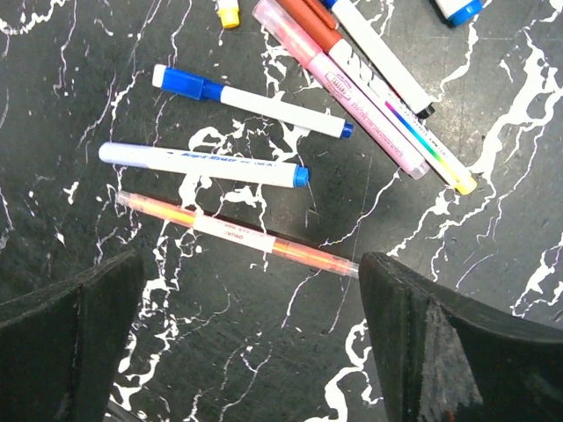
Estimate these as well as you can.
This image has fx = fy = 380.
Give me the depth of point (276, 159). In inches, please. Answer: 8.4 in
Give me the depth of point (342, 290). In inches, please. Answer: 8.9 in
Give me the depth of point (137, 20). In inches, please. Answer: 8.2 in
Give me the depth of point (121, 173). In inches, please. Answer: 9.1 in
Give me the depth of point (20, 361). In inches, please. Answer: 2.8 in
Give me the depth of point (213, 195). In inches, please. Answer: 8.9 in
